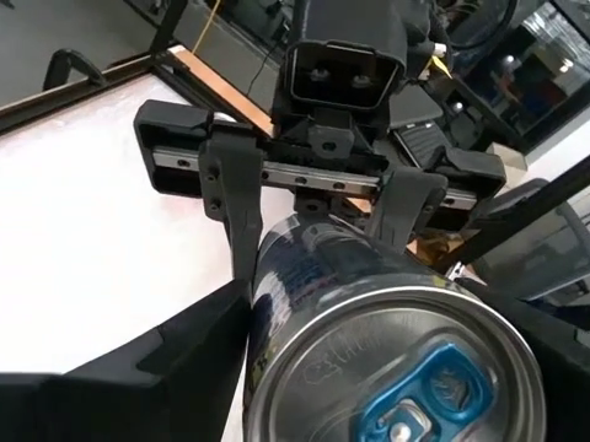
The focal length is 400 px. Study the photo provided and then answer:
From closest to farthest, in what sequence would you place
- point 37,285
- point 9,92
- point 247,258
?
point 247,258
point 37,285
point 9,92

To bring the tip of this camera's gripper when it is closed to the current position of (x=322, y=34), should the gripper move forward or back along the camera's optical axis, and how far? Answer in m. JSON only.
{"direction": "forward", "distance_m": 0.050}

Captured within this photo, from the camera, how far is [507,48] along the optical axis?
3363 mm

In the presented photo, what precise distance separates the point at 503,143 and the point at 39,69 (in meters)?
3.383

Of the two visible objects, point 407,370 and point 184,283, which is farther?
point 184,283

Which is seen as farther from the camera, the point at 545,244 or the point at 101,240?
the point at 545,244

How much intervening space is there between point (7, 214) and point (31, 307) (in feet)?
0.383

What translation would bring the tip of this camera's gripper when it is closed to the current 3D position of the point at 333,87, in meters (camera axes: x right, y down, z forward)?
(0.004, -0.082, 0.075)

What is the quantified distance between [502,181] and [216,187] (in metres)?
0.141

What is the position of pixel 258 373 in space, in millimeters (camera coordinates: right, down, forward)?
(-6, 26, 69)

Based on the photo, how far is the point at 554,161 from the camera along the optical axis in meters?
2.964

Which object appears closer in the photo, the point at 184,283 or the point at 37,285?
the point at 37,285

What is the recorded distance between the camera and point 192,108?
0.651 ft

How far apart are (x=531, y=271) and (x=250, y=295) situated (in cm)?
143.0

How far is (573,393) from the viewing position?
59 mm

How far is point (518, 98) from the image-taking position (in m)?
3.411

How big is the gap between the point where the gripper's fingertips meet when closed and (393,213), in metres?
0.088

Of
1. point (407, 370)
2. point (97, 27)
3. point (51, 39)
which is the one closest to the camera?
point (407, 370)

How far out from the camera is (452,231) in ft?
0.738

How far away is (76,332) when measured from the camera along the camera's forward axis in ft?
1.361

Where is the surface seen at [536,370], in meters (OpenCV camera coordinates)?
(0.042, 0.026, 0.067)

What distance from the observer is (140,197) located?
574mm

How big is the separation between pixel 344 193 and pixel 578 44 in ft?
12.840

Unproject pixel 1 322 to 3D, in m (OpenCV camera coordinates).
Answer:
(-0.277, 0.096, 0.383)

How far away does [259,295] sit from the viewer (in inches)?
4.05

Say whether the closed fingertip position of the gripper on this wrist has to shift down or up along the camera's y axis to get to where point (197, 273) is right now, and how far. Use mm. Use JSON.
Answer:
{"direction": "down", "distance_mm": 52}

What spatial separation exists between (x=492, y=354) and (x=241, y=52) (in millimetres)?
3142
